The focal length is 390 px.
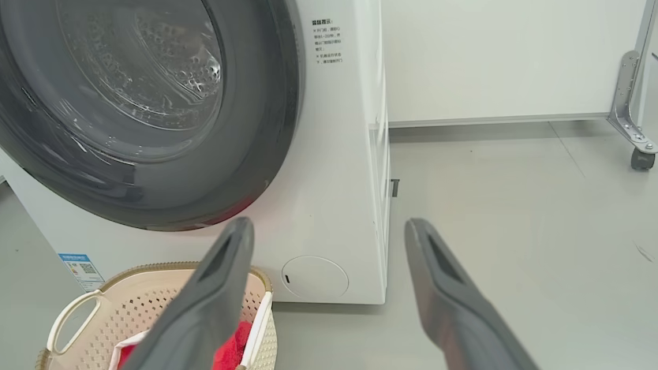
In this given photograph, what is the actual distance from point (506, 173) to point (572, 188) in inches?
5.91

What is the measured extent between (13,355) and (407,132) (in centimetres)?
118.0

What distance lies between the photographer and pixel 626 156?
3.220ft

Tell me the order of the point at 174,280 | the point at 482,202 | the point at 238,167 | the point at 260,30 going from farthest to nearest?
1. the point at 482,202
2. the point at 174,280
3. the point at 238,167
4. the point at 260,30

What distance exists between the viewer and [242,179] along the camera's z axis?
1.616ft

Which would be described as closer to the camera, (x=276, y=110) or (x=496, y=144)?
(x=276, y=110)

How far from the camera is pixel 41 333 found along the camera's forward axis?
0.699 m

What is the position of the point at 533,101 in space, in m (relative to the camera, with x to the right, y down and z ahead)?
(0.542, -0.221, 1.055)

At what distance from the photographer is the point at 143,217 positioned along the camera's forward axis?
1.800 ft

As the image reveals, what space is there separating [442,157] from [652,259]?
1.799 feet

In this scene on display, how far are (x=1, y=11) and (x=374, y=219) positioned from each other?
0.558 metres

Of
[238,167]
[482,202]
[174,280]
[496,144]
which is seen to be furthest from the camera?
[496,144]

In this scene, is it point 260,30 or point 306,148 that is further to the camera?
point 306,148

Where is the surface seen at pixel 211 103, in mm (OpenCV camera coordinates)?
(-154, -106, 509)

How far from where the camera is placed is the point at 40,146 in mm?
540

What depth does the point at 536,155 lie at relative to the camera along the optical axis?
3.437 feet

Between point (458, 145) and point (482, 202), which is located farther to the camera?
point (458, 145)

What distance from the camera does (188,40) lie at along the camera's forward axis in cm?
48.0

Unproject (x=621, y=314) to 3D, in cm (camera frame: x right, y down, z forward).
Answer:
(46.0, 20.3, 58.9)

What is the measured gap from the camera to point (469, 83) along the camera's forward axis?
1.059 meters

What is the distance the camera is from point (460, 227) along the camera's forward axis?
32.80 inches

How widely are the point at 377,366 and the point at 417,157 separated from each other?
27.37 inches

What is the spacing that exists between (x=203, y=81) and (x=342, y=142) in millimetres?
199
